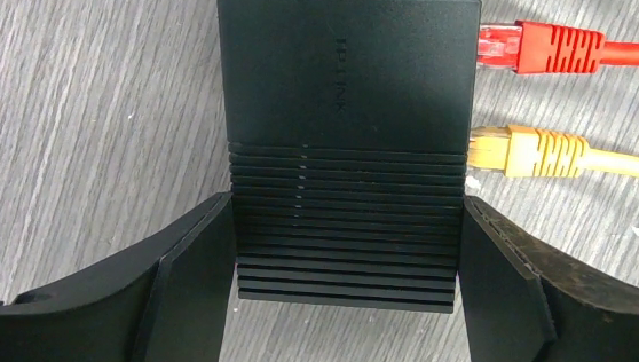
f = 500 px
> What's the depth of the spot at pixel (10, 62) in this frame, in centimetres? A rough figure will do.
About 17 centimetres
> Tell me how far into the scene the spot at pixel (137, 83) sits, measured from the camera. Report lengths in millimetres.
About 171 millimetres
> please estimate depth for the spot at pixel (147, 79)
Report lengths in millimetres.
About 171 millimetres
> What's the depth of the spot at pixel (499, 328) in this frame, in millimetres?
About 101 millimetres
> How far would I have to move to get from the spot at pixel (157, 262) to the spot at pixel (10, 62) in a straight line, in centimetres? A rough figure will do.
About 12 centimetres
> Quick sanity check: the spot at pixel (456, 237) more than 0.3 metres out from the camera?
No
